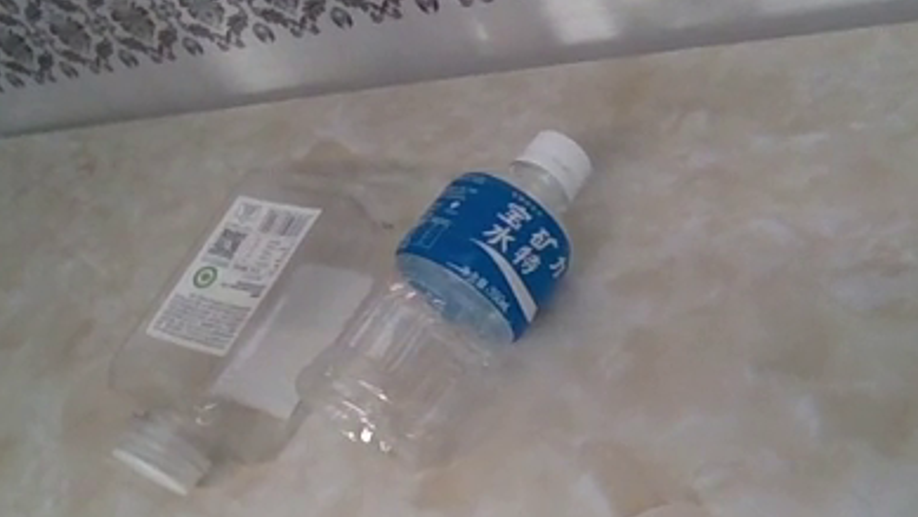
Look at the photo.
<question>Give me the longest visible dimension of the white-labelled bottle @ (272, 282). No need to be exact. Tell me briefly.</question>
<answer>I make the white-labelled bottle @ (272, 282) about 15 cm.</answer>
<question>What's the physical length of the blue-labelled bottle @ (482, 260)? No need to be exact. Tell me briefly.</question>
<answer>Around 16 cm, longest side.</answer>
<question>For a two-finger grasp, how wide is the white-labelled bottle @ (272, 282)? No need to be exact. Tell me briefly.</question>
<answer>I'd estimate 8 cm.</answer>
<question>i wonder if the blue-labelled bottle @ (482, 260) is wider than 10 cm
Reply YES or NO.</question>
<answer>NO</answer>
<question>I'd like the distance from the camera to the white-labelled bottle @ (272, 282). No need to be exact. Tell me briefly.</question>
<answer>About 42 cm from the camera.</answer>
